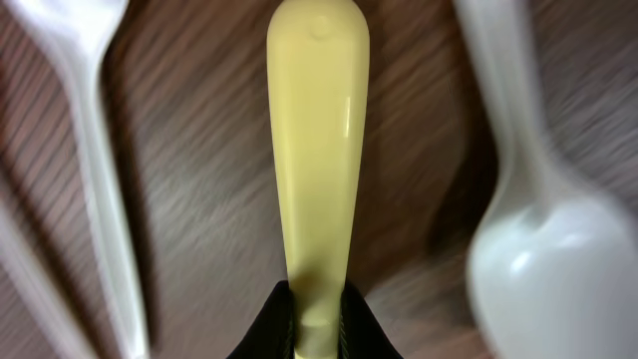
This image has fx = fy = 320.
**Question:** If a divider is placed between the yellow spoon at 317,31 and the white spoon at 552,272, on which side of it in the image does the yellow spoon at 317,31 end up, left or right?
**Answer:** left

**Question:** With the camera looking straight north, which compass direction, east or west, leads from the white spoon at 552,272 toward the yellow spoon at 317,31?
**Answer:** west

